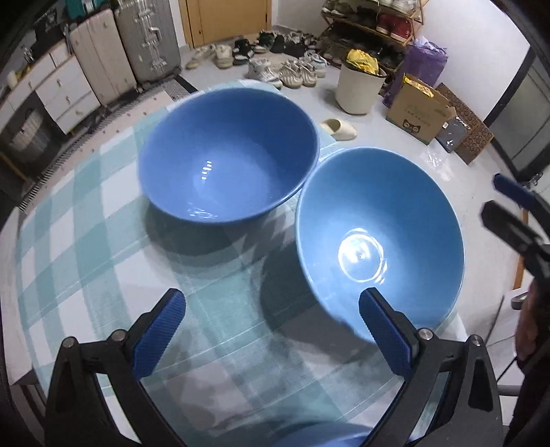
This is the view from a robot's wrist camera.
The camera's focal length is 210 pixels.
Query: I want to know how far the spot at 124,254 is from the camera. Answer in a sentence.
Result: From the viewpoint of this photo, the spot at 124,254 is 21.8 centimeters away.
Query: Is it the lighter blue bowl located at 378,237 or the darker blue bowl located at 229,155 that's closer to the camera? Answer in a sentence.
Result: In this photo, of the lighter blue bowl located at 378,237 and the darker blue bowl located at 229,155, the one closer to the camera is the lighter blue bowl.
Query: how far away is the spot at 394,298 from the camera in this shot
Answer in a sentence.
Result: From where the picture was taken, the spot at 394,298 is about 18.1 centimeters away.
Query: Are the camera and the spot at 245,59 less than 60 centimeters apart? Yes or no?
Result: No
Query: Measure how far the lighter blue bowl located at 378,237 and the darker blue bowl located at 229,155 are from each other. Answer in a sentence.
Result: A string stretched from the lighter blue bowl located at 378,237 to the darker blue bowl located at 229,155 would measure 20.3 centimeters.
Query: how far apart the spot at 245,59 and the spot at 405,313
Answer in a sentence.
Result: Between the spot at 245,59 and the spot at 405,313, the distance is 161.8 centimeters.
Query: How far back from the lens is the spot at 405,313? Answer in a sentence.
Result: The estimated depth of the spot at 405,313 from the camera is 15.9 centimeters.
